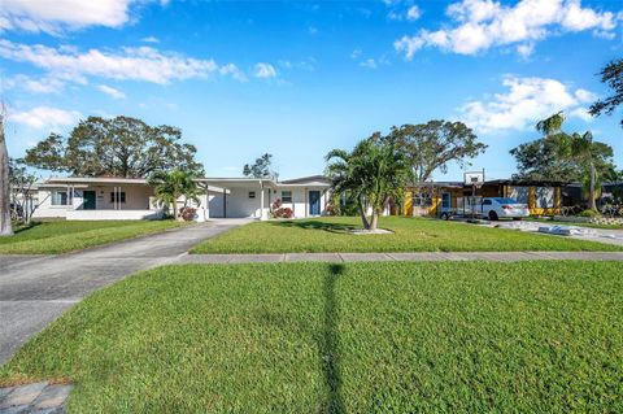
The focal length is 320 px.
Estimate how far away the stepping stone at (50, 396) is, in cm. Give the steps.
Edge pixels: (35, 408), (71, 387)
True span ≈ 31.1 cm
Span in pixels = sqrt((71 - 35)^2 + (408 - 387)^2) = 42 px
Distance from the camera = focal length * true span / span in pixels = 320 * 31.1 / 42 = 237.0 cm
